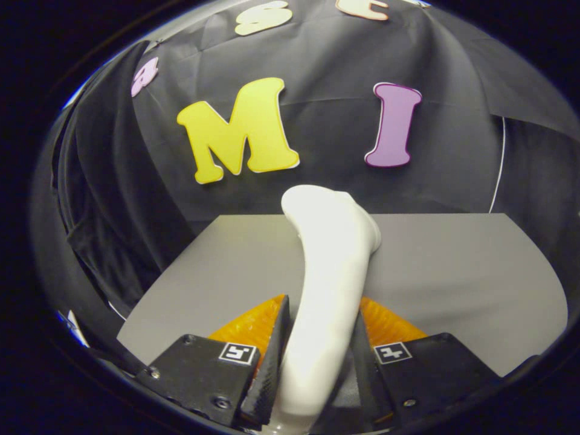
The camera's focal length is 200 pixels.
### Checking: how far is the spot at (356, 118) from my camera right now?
Approx. 0.445 m

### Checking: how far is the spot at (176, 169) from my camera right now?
Approx. 0.556 m

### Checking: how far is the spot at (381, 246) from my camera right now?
Approx. 0.212 m

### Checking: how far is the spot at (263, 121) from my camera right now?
Approx. 0.451 m

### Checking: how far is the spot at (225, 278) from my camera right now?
Approx. 0.204 m

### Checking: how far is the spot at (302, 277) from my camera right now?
Approx. 0.189 m

